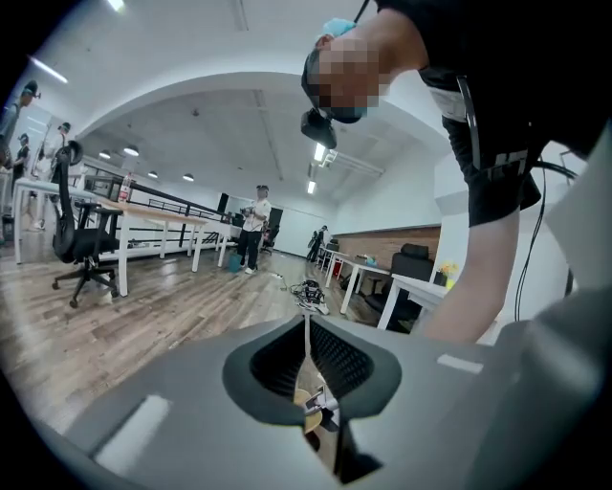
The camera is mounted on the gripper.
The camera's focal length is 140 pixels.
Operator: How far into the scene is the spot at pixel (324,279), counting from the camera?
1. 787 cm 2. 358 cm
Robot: 2
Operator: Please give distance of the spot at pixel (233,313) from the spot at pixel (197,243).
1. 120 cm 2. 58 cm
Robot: 1
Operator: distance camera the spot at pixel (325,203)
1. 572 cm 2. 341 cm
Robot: 1
